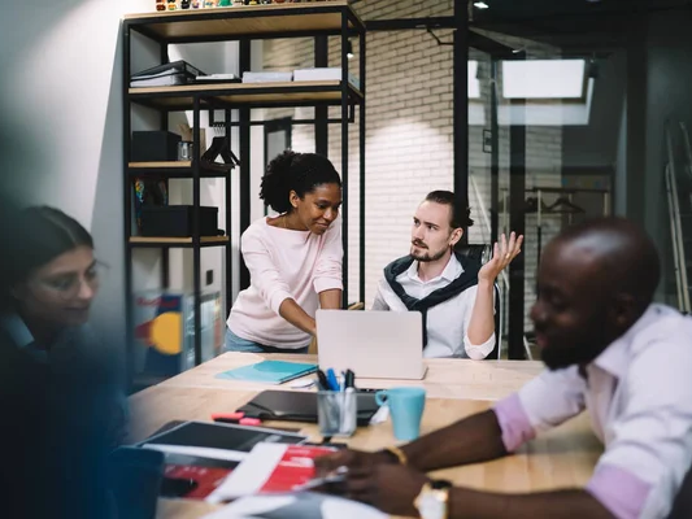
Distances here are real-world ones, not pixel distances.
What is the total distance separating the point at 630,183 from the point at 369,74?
8.45 feet

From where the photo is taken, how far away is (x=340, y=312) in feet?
5.53

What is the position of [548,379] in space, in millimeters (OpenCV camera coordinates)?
(350, 208, 1203)

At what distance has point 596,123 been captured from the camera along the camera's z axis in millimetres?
4136

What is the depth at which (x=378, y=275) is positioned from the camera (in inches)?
230

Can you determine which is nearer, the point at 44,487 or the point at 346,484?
the point at 44,487

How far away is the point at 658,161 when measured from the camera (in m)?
4.10

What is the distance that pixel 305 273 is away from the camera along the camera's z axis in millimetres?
2478

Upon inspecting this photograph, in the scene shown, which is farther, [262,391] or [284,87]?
[284,87]

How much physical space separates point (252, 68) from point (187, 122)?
103cm

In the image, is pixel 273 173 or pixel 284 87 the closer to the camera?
pixel 273 173

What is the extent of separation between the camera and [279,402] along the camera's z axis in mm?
1506

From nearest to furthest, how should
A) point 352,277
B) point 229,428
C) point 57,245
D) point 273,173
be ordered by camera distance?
point 57,245 → point 229,428 → point 273,173 → point 352,277

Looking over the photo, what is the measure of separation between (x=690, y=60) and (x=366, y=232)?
2802mm

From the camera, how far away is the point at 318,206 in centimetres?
238

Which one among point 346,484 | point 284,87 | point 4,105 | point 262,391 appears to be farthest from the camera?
point 284,87

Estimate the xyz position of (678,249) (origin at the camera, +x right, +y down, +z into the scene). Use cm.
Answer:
(196, -6, 409)

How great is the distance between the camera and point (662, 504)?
83 cm

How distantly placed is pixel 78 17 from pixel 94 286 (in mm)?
153

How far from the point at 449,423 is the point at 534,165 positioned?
3.12m

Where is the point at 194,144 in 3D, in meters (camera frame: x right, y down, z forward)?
(-0.66, -0.50, 3.05)

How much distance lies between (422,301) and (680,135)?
2570mm

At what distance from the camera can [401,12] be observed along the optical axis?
184 inches
